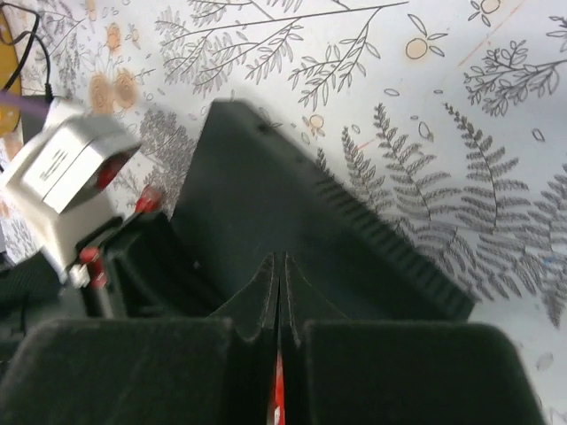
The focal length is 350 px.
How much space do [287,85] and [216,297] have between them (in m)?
0.13

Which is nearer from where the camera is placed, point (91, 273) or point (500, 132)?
point (500, 132)

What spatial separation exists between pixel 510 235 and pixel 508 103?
5.1 cm

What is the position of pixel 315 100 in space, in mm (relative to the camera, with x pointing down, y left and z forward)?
(-58, -16, 174)

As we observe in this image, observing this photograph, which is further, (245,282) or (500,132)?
(245,282)

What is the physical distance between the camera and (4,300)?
0.606ft

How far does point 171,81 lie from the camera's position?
0.774 ft

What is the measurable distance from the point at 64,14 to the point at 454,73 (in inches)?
12.92

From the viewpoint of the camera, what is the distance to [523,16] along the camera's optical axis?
0.390 feet

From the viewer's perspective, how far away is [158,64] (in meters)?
0.24

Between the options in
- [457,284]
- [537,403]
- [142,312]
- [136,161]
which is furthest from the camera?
[136,161]

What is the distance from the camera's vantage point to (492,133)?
13.2cm

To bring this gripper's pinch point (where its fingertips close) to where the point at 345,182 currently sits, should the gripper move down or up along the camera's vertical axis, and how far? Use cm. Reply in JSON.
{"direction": "up", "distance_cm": 3.6}

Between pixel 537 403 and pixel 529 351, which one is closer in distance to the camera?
pixel 537 403

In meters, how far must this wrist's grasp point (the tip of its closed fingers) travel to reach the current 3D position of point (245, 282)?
0.06

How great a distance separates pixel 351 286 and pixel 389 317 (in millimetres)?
21

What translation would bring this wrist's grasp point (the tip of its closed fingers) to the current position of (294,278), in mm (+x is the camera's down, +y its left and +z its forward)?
(1, -5, -36)

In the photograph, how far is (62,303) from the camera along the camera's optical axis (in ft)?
0.55

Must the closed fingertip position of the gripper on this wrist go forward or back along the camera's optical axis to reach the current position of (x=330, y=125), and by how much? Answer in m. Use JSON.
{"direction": "forward", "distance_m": 0.023}

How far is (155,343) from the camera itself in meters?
0.03

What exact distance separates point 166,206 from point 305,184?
0.15 meters

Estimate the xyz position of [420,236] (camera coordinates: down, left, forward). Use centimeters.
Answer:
(0.9, -6.3, 15.9)

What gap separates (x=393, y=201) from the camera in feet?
0.53

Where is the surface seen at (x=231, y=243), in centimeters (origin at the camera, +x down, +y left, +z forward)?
(1.6, 3.0, 20.1)

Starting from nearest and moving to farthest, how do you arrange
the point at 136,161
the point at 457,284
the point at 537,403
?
the point at 537,403 < the point at 457,284 < the point at 136,161

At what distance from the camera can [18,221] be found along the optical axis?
0.53 metres

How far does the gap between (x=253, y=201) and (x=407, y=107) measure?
0.09 metres
